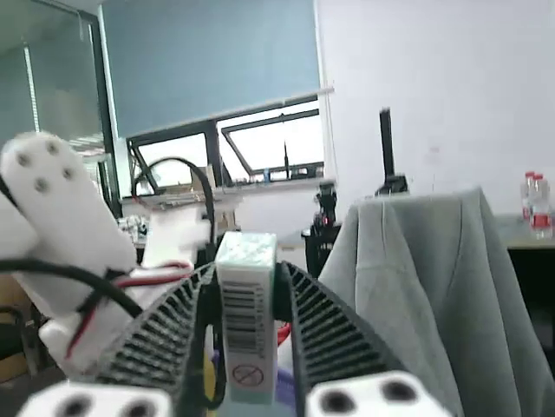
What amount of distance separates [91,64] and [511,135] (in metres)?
2.630

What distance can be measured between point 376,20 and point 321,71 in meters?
0.370

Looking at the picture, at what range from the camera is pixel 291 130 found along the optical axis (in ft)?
7.410

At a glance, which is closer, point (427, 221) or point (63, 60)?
point (427, 221)

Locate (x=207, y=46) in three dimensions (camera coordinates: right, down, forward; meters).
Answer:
(-0.406, -0.982, 2.454)

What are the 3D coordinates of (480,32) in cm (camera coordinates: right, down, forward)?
(96.0, -79.3, 182.0)

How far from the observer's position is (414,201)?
1.614ft

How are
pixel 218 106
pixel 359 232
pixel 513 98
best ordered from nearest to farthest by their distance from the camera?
pixel 359 232 → pixel 513 98 → pixel 218 106

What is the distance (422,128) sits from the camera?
6.446 ft

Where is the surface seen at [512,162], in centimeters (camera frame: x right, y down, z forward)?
(109.1, -19.3, 179.5)

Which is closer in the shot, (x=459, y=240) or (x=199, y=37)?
(x=459, y=240)

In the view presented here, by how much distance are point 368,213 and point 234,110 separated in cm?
205.2

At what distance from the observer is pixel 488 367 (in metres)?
0.541

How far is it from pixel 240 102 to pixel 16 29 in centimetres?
178.9

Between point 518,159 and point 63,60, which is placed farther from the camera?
point 63,60

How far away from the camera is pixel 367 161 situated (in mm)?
2099

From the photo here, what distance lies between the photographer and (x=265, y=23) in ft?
7.481

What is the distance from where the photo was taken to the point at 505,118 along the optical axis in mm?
1798

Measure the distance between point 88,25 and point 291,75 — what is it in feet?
5.114

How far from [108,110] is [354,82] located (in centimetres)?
176.1

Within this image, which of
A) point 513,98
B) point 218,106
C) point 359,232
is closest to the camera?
point 359,232

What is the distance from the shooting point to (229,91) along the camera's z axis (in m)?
2.412

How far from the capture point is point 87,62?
2767 mm
